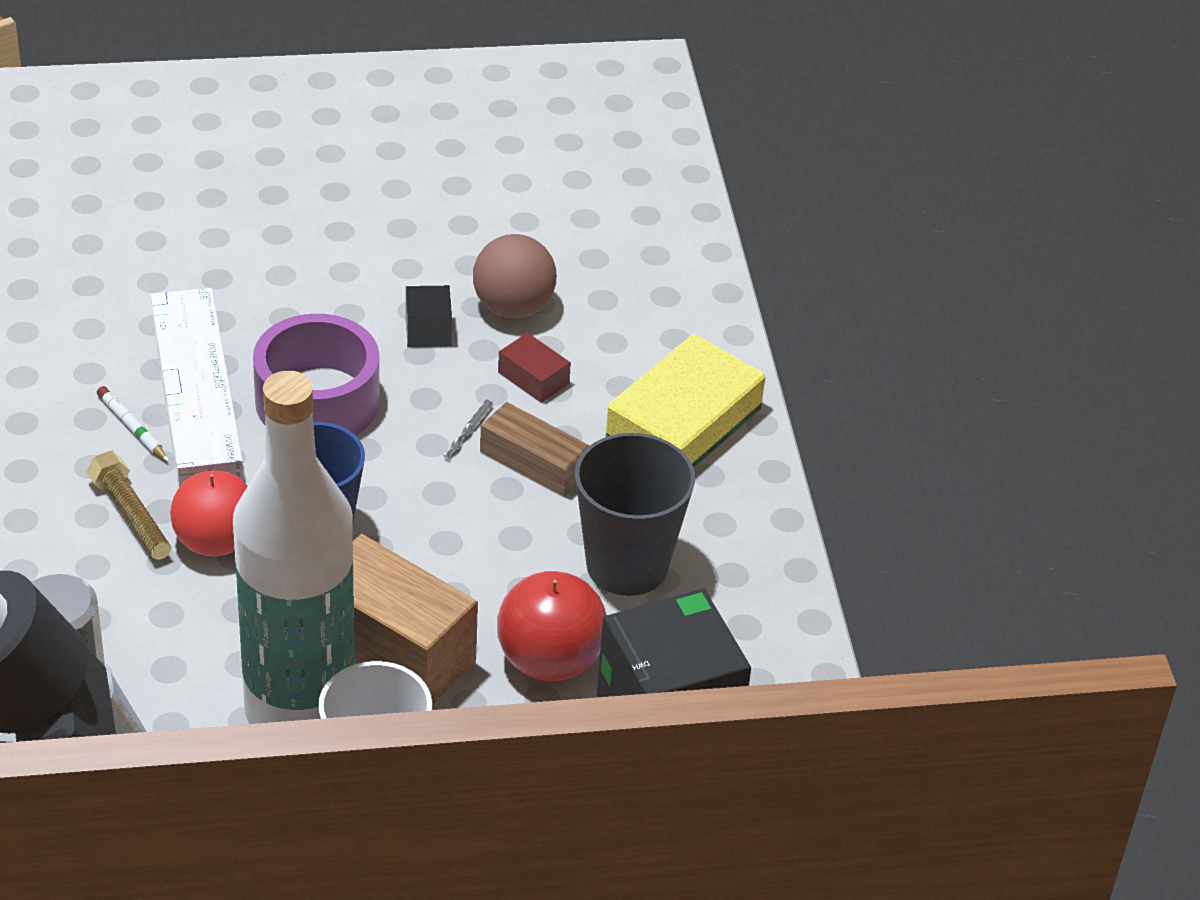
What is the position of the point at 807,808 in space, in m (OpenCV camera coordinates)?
(0.102, 0.176, 1.327)

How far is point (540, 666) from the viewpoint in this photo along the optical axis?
1.853m

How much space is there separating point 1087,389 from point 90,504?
164.9 centimetres

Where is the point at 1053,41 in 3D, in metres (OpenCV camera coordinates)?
(0.641, -0.577, 3.826)

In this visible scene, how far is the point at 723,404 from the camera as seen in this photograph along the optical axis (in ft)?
6.712

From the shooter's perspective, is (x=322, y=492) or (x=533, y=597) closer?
(x=322, y=492)

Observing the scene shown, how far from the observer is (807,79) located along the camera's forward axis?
3.732 m

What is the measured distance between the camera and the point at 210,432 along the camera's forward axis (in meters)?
1.992

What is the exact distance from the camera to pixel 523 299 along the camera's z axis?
211.6cm

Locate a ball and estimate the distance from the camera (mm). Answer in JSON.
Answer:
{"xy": [514, 276], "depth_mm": 2109}

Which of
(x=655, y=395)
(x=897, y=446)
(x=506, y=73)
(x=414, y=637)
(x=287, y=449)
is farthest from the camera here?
(x=897, y=446)

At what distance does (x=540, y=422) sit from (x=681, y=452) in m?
0.148

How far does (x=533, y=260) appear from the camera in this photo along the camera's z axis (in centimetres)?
211.5

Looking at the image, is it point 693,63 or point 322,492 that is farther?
point 693,63

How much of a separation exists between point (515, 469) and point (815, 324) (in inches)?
54.79

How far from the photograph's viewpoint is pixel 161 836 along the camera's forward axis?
1270mm

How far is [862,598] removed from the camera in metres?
3.049

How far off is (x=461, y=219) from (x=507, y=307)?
5.84 inches
